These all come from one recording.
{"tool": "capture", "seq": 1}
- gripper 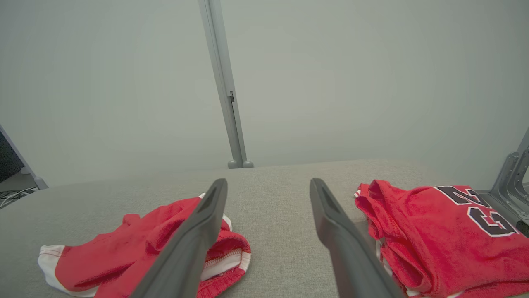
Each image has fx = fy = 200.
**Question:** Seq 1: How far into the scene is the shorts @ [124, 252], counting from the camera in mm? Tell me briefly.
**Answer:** Somewhere near 245mm.

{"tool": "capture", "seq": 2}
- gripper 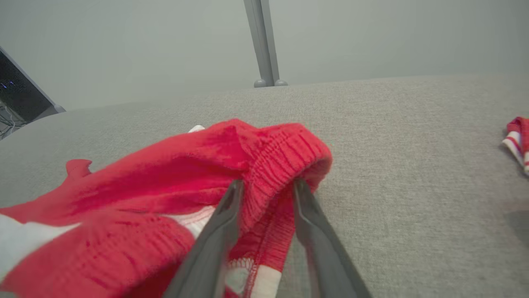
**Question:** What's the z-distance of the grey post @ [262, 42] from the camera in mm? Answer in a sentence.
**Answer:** The camera is 542mm from the grey post @ [262, 42].

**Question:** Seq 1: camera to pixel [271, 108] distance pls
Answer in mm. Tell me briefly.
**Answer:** Close to 704mm.

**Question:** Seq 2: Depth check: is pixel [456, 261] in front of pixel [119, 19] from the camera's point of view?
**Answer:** yep

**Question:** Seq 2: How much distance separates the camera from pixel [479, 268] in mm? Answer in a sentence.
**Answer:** It's about 101mm away.

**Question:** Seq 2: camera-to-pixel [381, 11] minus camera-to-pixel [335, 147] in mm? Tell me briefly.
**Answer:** Roughly 242mm.

